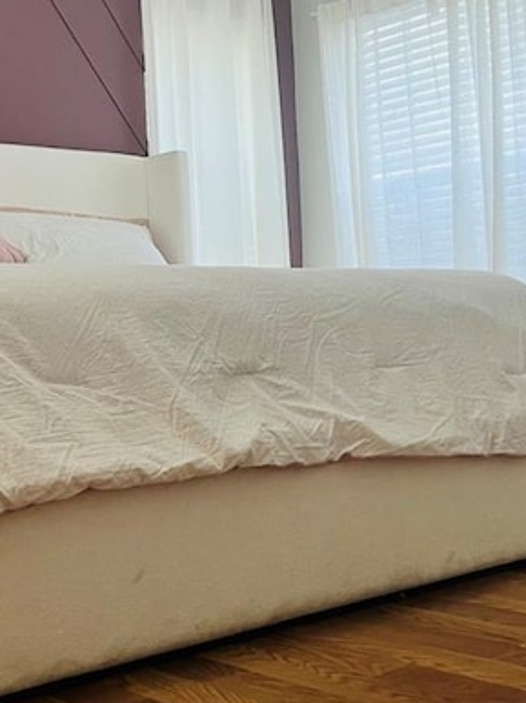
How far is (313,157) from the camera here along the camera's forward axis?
4808 mm

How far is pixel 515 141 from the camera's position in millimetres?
3941

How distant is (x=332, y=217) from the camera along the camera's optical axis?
15.5 ft

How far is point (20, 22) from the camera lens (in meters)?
4.16

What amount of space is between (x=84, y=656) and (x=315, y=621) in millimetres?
495

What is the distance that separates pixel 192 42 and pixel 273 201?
2.19 feet

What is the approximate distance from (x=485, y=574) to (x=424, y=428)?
0.43m

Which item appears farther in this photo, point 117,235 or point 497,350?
point 117,235

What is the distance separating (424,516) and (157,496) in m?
0.61

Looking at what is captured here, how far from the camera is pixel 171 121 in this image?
446cm

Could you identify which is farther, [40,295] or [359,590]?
[359,590]

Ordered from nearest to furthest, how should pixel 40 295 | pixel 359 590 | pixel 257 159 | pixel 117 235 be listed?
pixel 40 295, pixel 359 590, pixel 117 235, pixel 257 159

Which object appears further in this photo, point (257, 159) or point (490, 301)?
point (257, 159)

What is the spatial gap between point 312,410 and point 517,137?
7.00ft

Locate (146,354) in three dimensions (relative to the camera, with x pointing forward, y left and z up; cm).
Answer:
(194, 18, 0)

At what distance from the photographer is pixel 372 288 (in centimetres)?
232

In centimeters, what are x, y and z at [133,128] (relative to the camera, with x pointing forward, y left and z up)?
(443, 47, 81)

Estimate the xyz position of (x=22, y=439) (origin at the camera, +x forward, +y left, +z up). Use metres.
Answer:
(1.76, 0.34, -0.12)

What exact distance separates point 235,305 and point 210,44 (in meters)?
2.72

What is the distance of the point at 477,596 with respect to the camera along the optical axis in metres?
2.32

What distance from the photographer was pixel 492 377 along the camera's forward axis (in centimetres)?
243

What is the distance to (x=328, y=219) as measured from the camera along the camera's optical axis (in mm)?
4751

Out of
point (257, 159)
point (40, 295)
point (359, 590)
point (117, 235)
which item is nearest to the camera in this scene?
point (40, 295)
